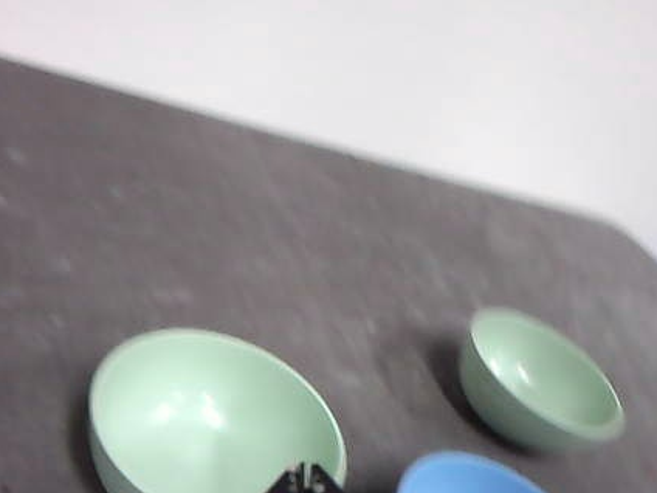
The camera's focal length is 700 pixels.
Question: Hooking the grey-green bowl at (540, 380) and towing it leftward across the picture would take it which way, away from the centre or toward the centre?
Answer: Toward the centre

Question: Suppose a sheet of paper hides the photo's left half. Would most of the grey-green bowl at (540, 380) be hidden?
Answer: No

